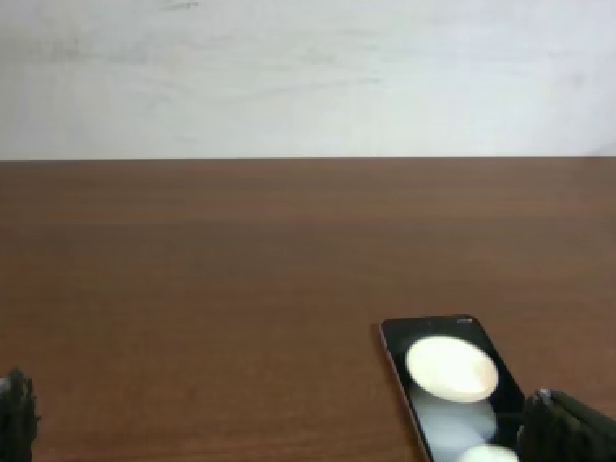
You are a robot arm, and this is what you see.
Comparing the spot at (467, 253) and the spot at (274, 86), the more distant object is the spot at (274, 86).
The estimated depth of the spot at (162, 2) from the camera is 20 inches.
The segment joining the spot at (162, 2) and the spot at (213, 229) has a length of 9 inches.
The depth of the spot at (44, 402) is 12 inches.
